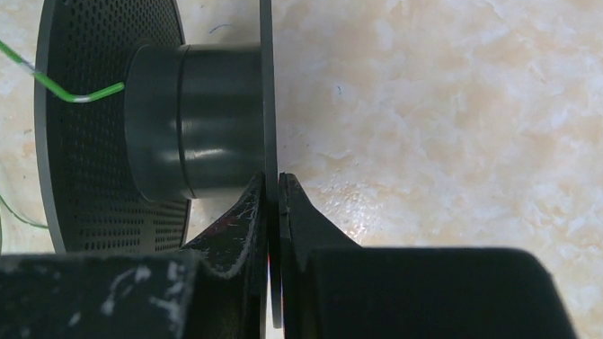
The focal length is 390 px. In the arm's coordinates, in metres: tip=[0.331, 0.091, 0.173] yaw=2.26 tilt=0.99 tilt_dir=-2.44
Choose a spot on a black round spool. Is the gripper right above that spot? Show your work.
Black round spool: at (164, 145)
Spot straight below the gripper: (283, 175)
Offset right in the picture ≈ -0.044 m
Offset up in the picture ≈ 0.013 m
Picture right, in the arm's axes = (cos(yaw), sin(yaw)) = (cos(2.26), sin(2.26)) = (-0.636, 0.772)
Picture up, in the arm's axes = (-sin(yaw), cos(yaw)) = (-0.772, -0.636)
Move = offset right × picture right + offset up × picture up = -0.044 × (-0.636, 0.772) + 0.013 × (-0.772, -0.636) = (0.018, -0.042) m
New position = tip + move = (0.331, 0.091) + (0.018, -0.042) = (0.349, 0.049) m
Length of the move = √(0.018² + (-0.042)²) = 0.046 m
Lined up (within 0.02 m)? 0.046 ≥ 0.02, so no
